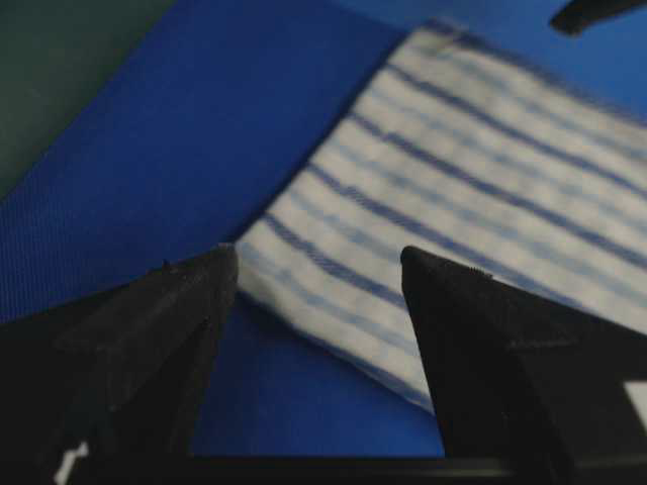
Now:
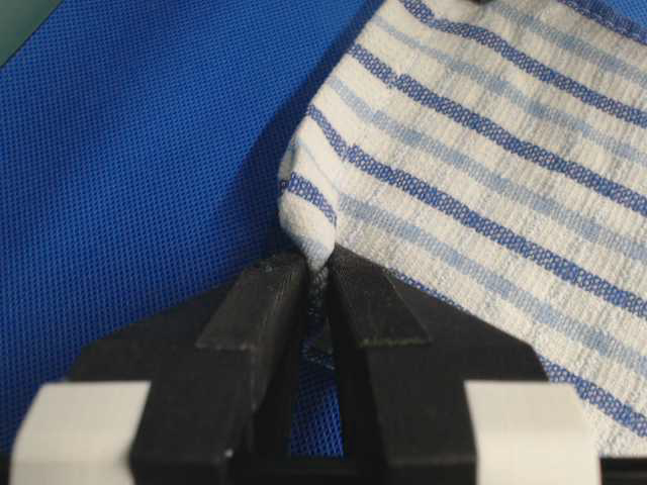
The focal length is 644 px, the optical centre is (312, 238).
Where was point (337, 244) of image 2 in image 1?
moved
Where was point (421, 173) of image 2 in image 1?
[407, 209]
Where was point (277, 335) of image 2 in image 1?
on the gripper
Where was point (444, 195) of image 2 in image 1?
[425, 226]
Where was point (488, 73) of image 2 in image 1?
[461, 131]
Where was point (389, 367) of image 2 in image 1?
on the gripper
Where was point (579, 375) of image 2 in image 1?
hidden
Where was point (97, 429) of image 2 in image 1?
moved
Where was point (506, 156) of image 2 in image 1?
[474, 196]
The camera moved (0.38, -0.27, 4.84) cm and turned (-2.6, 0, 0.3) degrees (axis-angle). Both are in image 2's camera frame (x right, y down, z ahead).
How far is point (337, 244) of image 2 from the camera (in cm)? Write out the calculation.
Same point in image 1: it moved, so can't triangulate
Estimated depth ≈ 15.4 cm
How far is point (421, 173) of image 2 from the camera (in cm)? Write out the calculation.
Same point in image 1: (407, 209)
Lens distortion: small
With the camera's turn undone = (407, 209) rotated by (2.6, 0, -0.3) degrees = (407, 179)
Disparity in x = 407 - 421 = -14 px
Pixels from centre = 407 - 312 = 95 px
Depth = (focal length × move right - pixels from centre × move ahead) / disparity = (644 × 0.38 - 95 × 4.84) / (-14) = (244.72 - 459.8) / (-14) = -215.08 / (-14) = 15.4 cm
